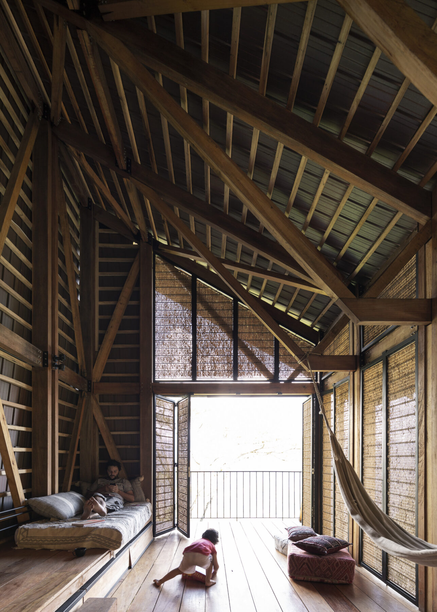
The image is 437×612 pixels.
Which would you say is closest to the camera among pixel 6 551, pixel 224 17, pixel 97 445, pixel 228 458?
pixel 224 17

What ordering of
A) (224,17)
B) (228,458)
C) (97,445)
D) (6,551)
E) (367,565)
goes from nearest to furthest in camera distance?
(224,17)
(6,551)
(367,565)
(97,445)
(228,458)

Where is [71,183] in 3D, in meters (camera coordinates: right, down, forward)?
(-2.00, -1.65, 6.82)

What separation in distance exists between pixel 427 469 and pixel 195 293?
4931 millimetres

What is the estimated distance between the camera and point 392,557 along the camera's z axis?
4402 millimetres

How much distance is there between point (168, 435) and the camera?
771cm

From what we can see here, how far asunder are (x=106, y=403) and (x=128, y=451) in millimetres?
769

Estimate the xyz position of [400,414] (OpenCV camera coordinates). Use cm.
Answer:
(154, 92, 427)

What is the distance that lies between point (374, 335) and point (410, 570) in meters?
2.15

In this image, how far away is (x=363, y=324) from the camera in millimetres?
3521

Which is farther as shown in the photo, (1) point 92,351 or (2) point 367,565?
(1) point 92,351

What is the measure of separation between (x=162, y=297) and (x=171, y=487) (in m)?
2.88

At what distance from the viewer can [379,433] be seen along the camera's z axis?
16.0 feet

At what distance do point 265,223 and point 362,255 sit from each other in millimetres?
1891

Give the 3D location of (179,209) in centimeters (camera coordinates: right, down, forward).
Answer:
(-49, -122, 639)

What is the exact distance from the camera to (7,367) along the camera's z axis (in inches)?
183

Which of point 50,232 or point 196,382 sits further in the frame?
point 196,382

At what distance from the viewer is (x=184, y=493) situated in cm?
723

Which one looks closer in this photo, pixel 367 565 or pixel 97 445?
pixel 367 565

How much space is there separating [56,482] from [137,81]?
4.09 metres

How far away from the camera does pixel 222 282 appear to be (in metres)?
7.83

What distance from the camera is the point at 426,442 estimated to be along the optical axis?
358 cm

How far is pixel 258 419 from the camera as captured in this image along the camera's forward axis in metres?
17.0
